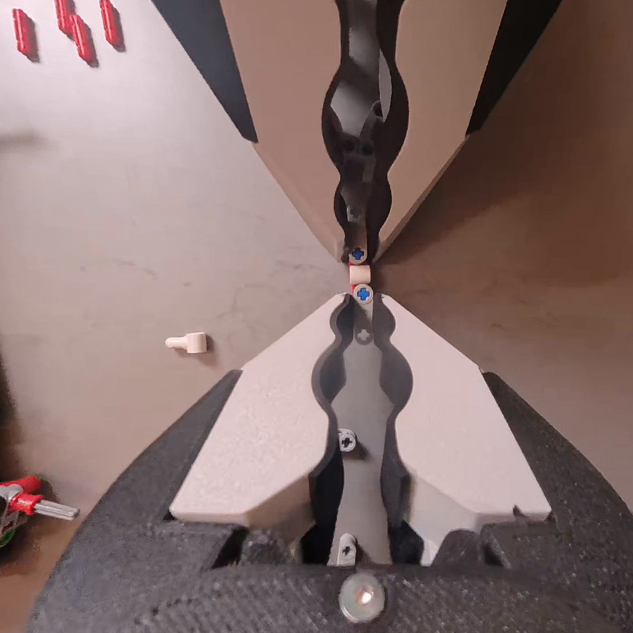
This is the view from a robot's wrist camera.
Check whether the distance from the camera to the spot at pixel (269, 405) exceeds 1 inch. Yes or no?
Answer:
yes
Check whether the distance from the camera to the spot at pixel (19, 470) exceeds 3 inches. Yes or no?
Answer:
yes
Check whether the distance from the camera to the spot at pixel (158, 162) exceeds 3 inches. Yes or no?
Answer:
yes
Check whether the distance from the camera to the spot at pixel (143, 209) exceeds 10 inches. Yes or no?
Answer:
no
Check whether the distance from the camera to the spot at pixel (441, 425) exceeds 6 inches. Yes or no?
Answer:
no
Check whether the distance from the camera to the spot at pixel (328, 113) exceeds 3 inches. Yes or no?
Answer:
yes
